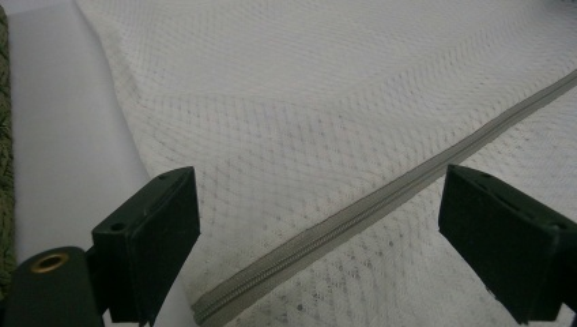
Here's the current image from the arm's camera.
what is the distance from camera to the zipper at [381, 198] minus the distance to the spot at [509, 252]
7 centimeters
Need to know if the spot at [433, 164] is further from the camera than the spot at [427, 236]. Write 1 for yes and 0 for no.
1
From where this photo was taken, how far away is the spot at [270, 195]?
15 centimeters
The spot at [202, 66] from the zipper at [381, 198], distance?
16 centimeters
